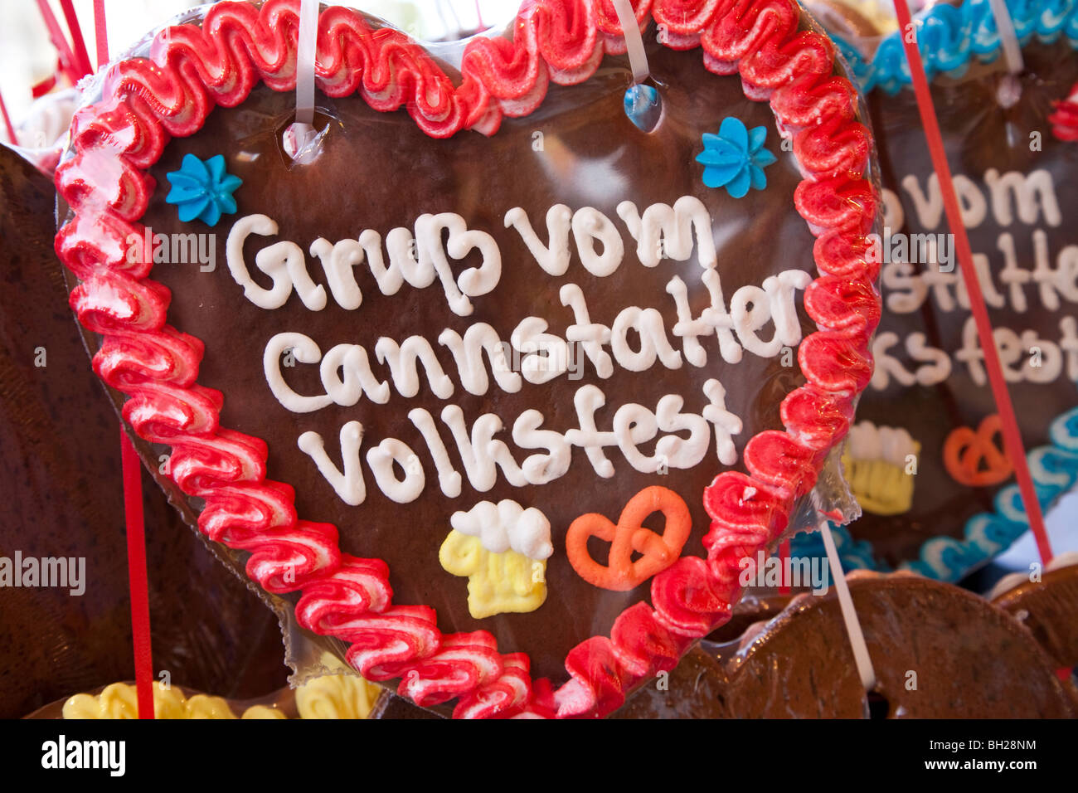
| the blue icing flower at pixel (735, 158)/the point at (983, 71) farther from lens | the point at (983, 71) |
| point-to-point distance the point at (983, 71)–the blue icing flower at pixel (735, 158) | 0.14 m |
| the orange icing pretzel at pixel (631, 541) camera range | 0.35 m |
